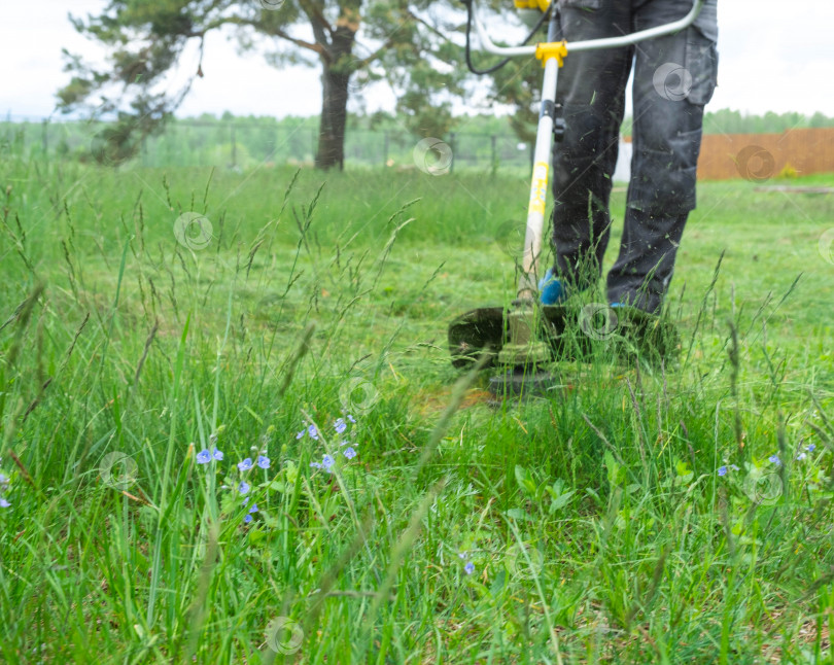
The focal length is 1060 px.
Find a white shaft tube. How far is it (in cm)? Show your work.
Location: (539, 185)
Opposite edges: (524, 299), (553, 58)
Apparent size = √((553 - 524)² + (299 - 58)²) = 243 px
Real size ≈ 66.0 cm
Distance from the camera = focal length × real size / apparent size = 1060 × 66.0 / 243 = 287.9 cm
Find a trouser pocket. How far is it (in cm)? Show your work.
Location: (700, 66)
Opposite edges: (698, 28), (703, 104)
Apparent size = √((703 - 698)² + (104 - 28)²) = 76 px
Real size ≈ 21.6 cm
Distance from the camera = focal length × real size / apparent size = 1060 × 21.6 / 76 = 301.3 cm
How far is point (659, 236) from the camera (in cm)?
305.6
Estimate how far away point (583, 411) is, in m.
2.337
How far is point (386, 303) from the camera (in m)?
4.198
